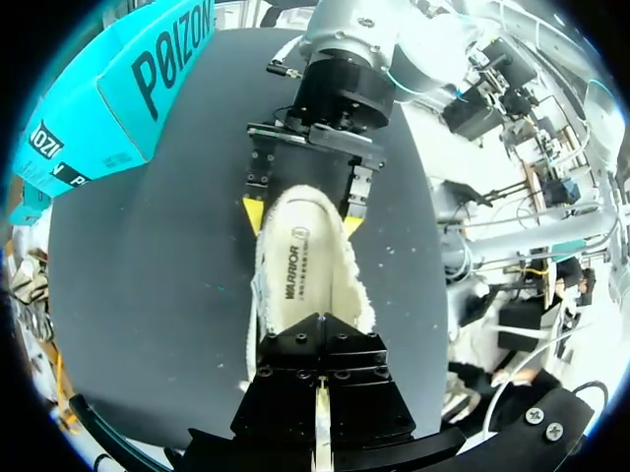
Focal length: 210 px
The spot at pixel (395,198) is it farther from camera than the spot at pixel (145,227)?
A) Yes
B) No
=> A
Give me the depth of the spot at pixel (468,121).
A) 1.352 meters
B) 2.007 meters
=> A
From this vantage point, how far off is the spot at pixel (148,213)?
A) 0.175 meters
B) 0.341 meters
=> A
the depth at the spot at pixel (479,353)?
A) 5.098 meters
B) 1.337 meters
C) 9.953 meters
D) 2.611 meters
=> B
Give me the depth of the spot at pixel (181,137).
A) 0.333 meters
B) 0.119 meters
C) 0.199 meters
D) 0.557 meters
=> C
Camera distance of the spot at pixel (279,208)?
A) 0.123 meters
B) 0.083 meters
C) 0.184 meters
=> C
